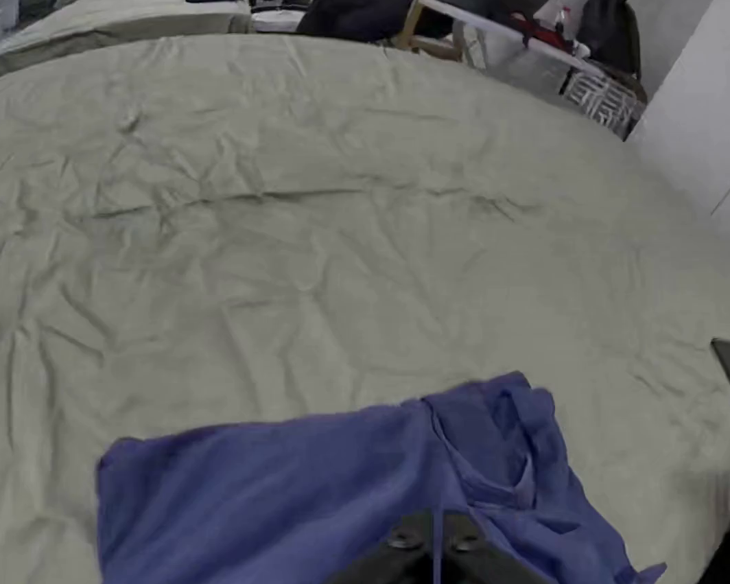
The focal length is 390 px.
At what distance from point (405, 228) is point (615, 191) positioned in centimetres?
49.3

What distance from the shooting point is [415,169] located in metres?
0.451

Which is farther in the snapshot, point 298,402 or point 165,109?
point 165,109

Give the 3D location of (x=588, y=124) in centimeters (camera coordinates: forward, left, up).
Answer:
(94.6, -61.6, 51.2)

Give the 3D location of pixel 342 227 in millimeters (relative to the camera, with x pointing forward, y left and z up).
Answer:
(346, 21, 57)

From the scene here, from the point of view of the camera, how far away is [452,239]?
36.8 cm

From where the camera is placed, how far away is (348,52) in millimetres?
807

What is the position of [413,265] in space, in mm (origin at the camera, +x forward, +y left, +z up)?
(331, -41, 23)

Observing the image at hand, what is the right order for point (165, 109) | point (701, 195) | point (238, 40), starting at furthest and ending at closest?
point (701, 195) → point (238, 40) → point (165, 109)

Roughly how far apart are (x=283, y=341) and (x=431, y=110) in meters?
0.528

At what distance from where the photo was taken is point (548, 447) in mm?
202

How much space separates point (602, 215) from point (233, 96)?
568mm

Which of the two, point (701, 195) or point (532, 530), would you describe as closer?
point (532, 530)

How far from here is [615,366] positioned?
0.294m

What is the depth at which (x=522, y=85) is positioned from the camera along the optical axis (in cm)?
104.2

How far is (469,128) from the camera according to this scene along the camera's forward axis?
1.970ft

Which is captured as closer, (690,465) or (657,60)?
(690,465)

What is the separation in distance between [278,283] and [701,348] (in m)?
0.473

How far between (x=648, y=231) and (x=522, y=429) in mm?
519

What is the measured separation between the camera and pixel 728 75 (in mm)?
790

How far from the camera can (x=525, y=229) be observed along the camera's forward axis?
0.414 m

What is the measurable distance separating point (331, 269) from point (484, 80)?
88.9 centimetres

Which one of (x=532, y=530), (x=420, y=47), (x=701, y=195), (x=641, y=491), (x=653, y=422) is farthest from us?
(x=420, y=47)
